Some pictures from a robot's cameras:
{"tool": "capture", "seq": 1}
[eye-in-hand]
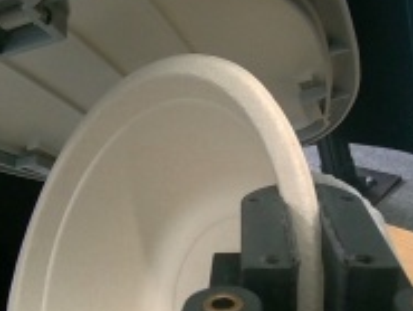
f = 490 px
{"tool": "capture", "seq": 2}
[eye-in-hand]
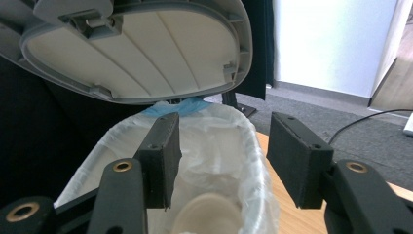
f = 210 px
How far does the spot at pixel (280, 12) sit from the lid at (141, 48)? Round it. 173 centimetres
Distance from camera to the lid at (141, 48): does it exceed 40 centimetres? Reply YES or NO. NO
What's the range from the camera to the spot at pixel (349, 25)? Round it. 134 centimetres
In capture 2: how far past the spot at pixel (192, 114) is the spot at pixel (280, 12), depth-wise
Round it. 134 centimetres
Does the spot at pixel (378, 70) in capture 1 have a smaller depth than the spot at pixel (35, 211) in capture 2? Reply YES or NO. NO
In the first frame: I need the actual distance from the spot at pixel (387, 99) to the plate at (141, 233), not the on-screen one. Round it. 139 centimetres
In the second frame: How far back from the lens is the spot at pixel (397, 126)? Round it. 131 centimetres
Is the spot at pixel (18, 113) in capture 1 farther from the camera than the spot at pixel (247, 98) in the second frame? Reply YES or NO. NO
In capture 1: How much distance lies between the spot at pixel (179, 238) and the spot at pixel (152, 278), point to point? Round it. 2 centimetres
